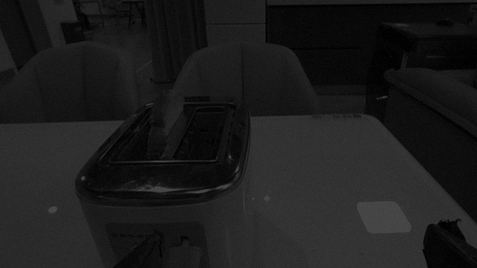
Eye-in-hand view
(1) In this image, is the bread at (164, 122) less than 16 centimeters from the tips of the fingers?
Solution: Nope.
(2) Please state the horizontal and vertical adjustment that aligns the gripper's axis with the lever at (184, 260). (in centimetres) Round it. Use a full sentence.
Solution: To center the lever at (184, 260) on the tool axis, the gripper moves 7 centimeters left and 12 centimeters down.
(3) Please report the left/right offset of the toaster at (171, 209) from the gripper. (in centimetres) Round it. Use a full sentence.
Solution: The horizontal offset in the image from the tool tip to the toaster at (171, 209) is 8 centimeters left.
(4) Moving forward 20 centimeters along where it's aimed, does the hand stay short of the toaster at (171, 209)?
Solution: Nope.
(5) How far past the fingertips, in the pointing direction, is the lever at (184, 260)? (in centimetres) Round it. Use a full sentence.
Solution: Measured along the approach axis, the fingertips are short of the lever at (184, 260) by 10 centimeters.
